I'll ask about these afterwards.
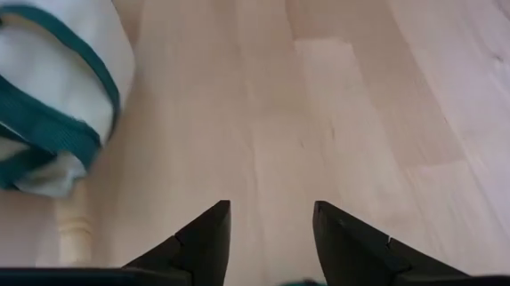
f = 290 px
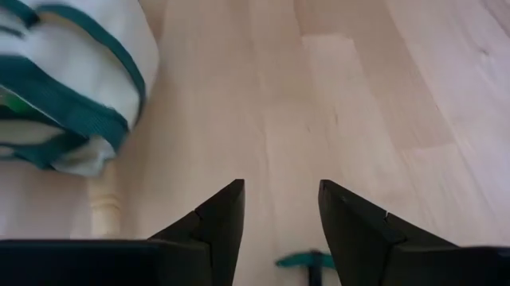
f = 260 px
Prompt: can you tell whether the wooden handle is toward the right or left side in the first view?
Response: Left

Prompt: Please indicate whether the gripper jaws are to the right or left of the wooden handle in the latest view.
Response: Right

